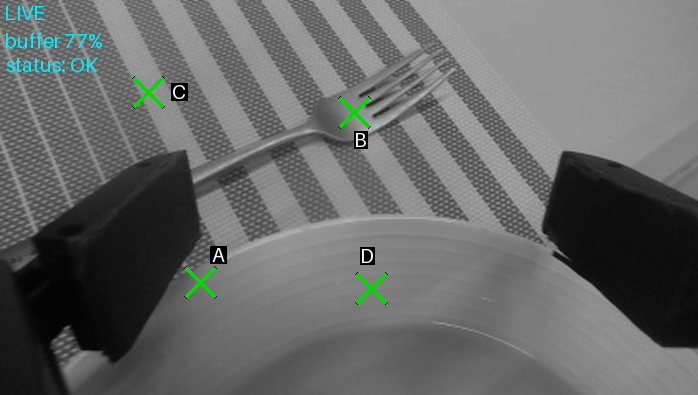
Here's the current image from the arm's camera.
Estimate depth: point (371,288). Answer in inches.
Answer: 4.0
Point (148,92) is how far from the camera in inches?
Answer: 5.8
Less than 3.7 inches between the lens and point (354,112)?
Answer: No.
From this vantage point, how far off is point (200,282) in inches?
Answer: 3.6
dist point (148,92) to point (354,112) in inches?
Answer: 3.4
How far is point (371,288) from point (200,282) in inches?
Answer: 1.8
